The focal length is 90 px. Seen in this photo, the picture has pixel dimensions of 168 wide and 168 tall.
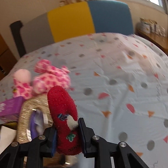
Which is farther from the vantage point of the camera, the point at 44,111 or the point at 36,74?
the point at 36,74

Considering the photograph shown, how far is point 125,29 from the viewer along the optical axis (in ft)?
2.160

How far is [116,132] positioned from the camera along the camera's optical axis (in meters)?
0.218

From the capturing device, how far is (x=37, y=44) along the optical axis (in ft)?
2.628

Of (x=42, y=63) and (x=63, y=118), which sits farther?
(x=42, y=63)

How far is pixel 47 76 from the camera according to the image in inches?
10.89

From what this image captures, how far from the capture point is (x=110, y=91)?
31.2cm

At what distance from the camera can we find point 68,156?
117 mm

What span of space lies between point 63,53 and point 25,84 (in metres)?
0.335

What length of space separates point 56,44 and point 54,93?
2.097 ft

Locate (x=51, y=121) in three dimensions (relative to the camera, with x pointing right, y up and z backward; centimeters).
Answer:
(-6.2, -7.2, -15.5)

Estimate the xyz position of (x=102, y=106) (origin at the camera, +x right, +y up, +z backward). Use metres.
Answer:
(0.061, -0.069, -0.279)

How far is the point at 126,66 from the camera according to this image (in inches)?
14.21

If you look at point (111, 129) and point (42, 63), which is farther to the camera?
point (42, 63)

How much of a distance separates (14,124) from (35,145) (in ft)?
0.872

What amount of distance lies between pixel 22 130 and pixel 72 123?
5.25 inches

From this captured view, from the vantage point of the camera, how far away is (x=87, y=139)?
0.238ft
